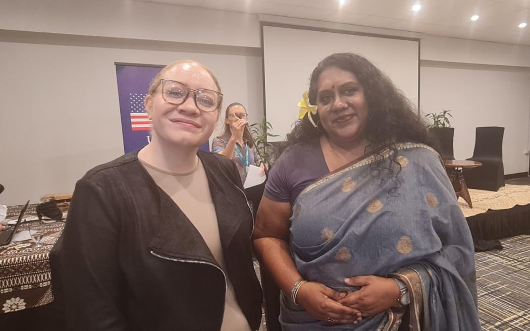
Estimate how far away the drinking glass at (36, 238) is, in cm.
140.5
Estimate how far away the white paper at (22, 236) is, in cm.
135.6
